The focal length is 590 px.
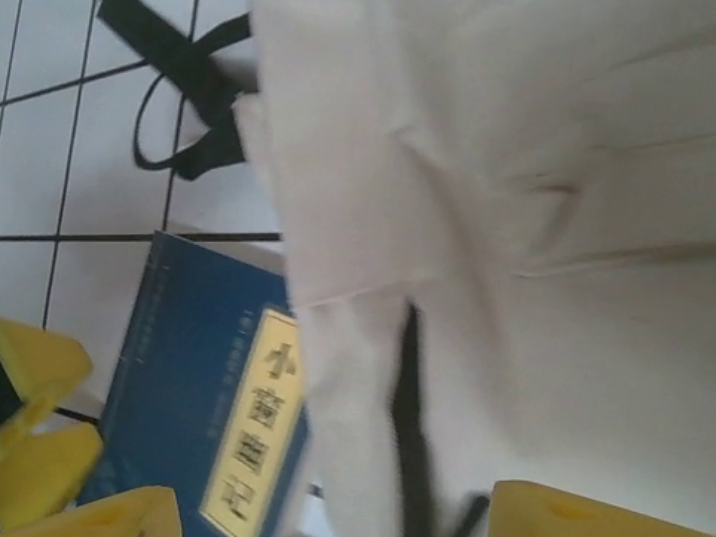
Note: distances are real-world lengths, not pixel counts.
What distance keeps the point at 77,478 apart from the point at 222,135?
17.6 centimetres

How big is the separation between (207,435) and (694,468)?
0.592ft

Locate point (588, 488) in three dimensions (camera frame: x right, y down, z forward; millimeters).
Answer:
(55, 53, 140)

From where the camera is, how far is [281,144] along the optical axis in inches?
9.06

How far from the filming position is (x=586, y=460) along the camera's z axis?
14.1cm

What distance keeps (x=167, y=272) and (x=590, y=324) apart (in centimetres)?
20.1

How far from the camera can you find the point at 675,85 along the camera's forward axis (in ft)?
0.459

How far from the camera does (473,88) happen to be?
185 millimetres

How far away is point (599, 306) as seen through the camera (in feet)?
0.480

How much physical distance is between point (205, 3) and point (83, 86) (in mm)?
107

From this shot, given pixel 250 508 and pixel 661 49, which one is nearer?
pixel 661 49

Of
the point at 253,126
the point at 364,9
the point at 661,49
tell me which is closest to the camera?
the point at 661,49

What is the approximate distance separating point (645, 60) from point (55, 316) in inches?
12.63

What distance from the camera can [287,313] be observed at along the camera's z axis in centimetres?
23.1

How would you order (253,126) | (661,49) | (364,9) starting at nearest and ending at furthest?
(661,49)
(364,9)
(253,126)

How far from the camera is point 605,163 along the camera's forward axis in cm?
14.4

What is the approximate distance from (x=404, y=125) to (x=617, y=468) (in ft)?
0.401

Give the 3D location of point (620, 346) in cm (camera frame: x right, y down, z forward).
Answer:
(6.2, 1.9, 14.2)

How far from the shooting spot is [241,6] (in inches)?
11.47

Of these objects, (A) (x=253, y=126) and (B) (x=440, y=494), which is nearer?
(B) (x=440, y=494)

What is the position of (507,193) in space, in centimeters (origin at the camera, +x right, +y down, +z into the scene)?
(4.1, -2.1, 16.6)

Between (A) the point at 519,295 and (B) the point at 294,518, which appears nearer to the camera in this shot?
(A) the point at 519,295

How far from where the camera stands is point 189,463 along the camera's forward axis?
0.804ft
